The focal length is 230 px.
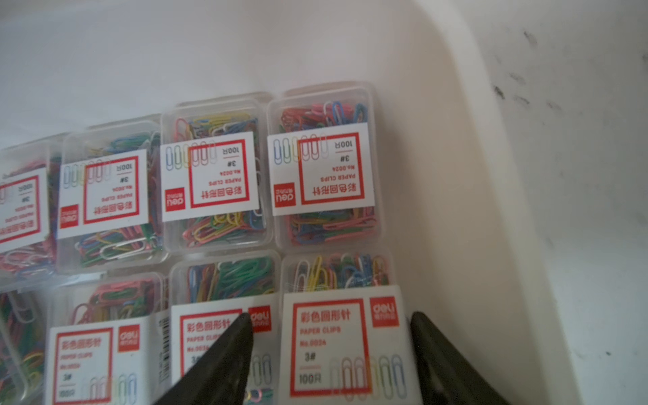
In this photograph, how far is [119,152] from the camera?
0.116m

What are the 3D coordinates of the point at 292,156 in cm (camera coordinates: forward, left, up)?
(10.8, 1.8, 1.9)

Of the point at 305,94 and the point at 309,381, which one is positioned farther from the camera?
the point at 305,94

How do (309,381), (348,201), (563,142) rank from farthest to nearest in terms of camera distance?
(563,142) > (348,201) > (309,381)

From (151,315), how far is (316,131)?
0.109m

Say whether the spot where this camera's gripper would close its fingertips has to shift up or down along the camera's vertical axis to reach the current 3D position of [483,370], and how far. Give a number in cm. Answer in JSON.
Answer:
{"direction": "down", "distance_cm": 2.7}

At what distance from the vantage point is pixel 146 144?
0.117 m

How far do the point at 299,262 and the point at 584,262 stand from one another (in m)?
0.146

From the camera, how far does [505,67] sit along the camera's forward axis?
0.440 ft

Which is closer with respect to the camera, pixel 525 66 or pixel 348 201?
pixel 348 201

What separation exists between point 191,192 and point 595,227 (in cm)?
20.8

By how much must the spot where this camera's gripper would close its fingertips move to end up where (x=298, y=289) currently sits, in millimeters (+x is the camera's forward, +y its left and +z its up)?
(2, 14, 14)

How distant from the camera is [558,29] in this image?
13.5 centimetres

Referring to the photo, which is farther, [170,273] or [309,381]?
[170,273]

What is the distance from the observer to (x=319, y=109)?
0.115 meters

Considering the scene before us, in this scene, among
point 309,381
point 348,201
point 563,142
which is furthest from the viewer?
point 563,142

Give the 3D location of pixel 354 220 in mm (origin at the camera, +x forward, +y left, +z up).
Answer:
(102, -12, -9)

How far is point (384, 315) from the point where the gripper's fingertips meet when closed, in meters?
0.026

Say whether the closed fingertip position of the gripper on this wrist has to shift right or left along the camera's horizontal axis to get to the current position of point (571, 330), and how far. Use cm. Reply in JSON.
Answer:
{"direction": "right", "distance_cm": 12.1}

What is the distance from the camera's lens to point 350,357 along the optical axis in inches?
3.05

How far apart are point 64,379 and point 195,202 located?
0.089 metres

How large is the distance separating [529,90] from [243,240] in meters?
0.176

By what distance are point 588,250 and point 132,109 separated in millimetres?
250

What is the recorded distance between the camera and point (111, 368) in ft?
0.325

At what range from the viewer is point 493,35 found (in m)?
0.137

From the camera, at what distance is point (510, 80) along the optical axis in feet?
0.435

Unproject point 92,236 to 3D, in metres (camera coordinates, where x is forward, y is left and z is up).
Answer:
(0.111, 0.116, -0.017)
